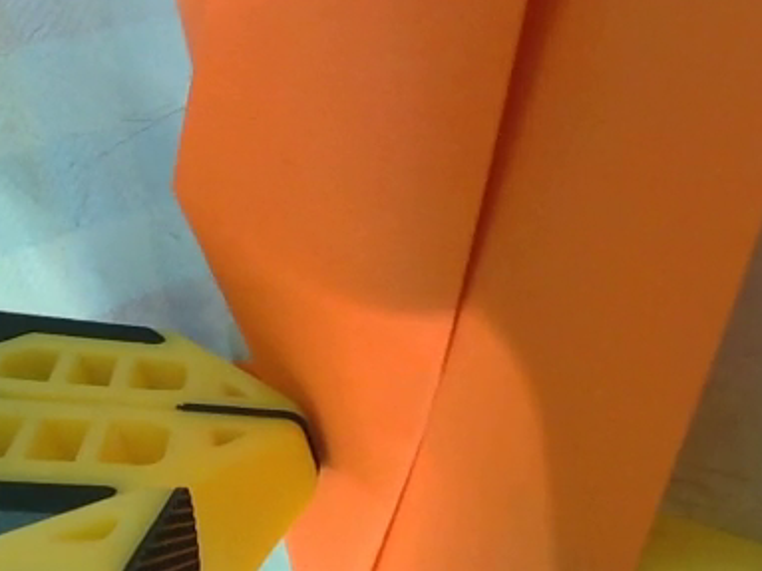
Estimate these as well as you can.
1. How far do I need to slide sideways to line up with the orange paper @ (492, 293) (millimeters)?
16 millimeters right
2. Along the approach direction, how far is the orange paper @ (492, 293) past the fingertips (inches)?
approximately 0.5 inches
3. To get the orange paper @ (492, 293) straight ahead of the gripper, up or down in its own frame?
up
